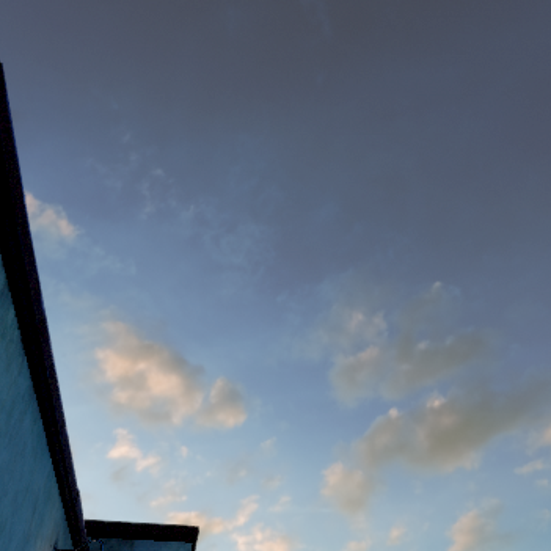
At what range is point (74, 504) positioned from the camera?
5859 millimetres

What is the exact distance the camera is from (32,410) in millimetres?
4172

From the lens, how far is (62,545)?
5.88 metres

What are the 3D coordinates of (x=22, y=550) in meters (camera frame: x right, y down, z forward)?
(-2.20, 2.43, 4.38)

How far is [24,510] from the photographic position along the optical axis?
4292 mm

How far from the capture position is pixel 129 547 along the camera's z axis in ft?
27.5

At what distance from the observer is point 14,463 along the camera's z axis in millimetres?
3914

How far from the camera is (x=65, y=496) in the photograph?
5514 mm

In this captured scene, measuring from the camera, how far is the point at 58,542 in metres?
5.70

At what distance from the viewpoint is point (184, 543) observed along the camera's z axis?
8.55 meters
